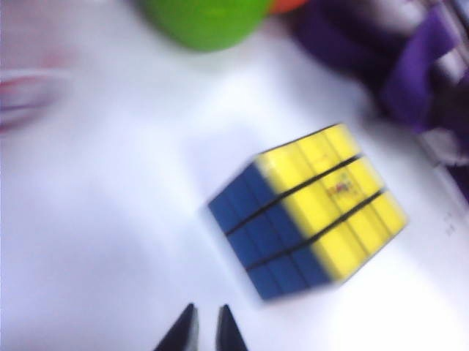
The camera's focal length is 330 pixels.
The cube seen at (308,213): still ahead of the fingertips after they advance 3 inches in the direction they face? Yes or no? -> no
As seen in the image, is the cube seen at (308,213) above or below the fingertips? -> above
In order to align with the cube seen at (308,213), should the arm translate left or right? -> right
